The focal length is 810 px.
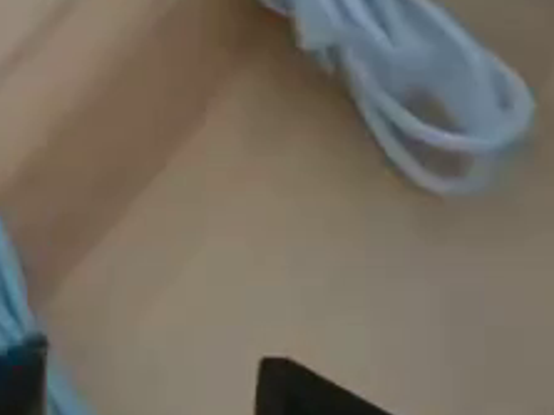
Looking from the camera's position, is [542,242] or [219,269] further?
[542,242]

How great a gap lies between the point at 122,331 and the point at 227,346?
0.081ft

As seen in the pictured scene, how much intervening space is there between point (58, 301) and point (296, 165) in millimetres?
70

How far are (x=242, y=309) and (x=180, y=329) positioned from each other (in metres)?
0.016

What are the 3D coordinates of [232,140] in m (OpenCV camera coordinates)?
(-0.012, -0.017, 0.209)

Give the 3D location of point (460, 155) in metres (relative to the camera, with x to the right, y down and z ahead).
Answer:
(0.045, -0.013, 0.224)

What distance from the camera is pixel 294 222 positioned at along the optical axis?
0.205 meters

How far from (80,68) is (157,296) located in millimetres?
64

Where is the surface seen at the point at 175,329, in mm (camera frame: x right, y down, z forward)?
(-24, 28, 186)

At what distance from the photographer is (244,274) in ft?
0.642

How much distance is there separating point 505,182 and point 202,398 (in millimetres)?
98

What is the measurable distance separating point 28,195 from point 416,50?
3.92 inches

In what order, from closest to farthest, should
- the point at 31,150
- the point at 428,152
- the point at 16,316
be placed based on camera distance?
the point at 16,316 → the point at 31,150 → the point at 428,152

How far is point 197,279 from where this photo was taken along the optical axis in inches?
7.56

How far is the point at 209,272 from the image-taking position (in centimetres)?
19.3

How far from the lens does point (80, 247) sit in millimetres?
187

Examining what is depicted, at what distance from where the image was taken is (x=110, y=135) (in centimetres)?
20.0

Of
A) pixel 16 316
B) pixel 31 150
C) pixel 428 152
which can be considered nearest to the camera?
pixel 16 316

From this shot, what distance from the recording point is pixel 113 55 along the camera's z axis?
209 millimetres

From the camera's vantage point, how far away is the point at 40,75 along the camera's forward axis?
201 mm

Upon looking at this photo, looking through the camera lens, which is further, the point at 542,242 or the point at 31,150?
the point at 542,242

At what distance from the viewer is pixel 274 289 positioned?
0.644 ft

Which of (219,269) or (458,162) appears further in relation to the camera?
(458,162)
